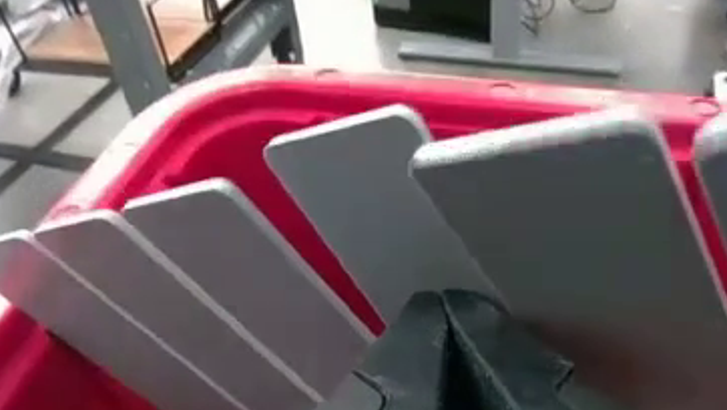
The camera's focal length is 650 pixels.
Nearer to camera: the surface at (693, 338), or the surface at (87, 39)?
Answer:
The surface at (693, 338)
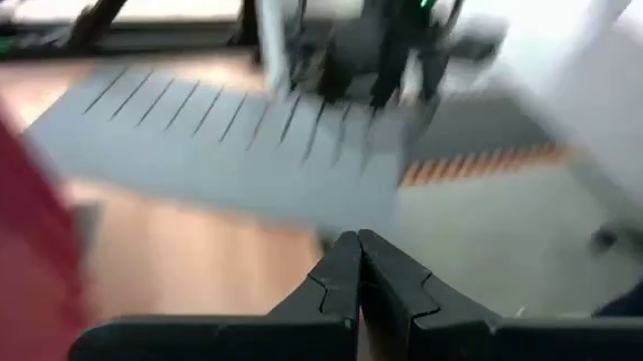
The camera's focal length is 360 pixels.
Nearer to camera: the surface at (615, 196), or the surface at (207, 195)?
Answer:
The surface at (207, 195)
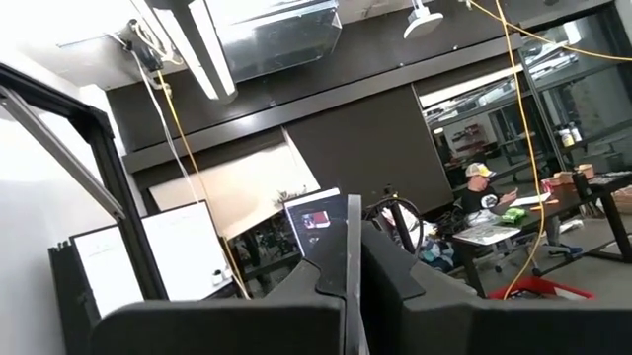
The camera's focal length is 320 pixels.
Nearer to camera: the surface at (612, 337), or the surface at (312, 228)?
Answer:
The surface at (612, 337)
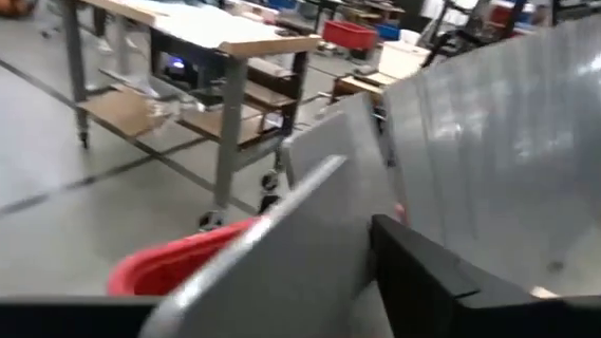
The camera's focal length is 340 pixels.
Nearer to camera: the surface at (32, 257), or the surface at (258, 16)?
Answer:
The surface at (32, 257)
